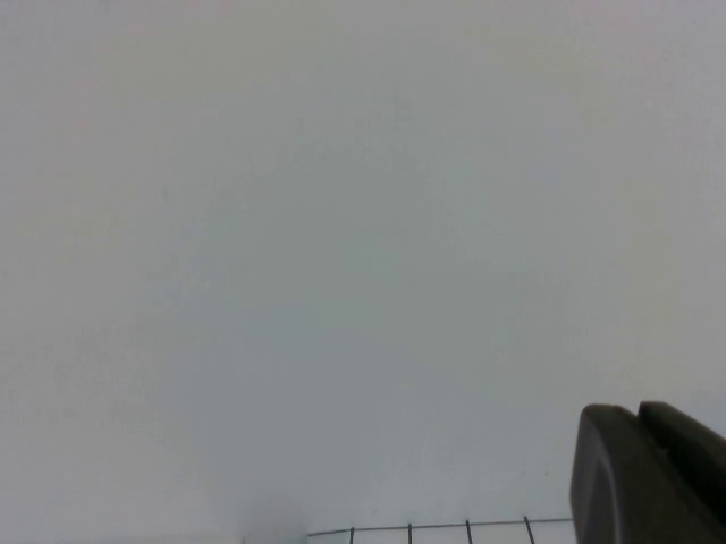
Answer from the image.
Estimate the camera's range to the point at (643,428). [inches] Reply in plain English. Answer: Seen from the camera, the point at (643,428) lies at a depth of 3.9 in.
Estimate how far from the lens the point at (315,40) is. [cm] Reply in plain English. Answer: The depth of the point at (315,40) is 41.8 cm.
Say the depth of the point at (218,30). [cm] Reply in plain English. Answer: The camera is separated from the point at (218,30) by 41.6 cm.
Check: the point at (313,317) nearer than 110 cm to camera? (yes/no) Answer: Yes.
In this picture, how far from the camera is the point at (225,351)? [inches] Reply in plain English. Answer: In camera coordinates, the point at (225,351) has a depth of 19.9 in.
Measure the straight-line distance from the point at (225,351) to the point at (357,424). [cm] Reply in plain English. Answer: The point at (357,424) lies at a distance from the point at (225,351) of about 11.6 cm.
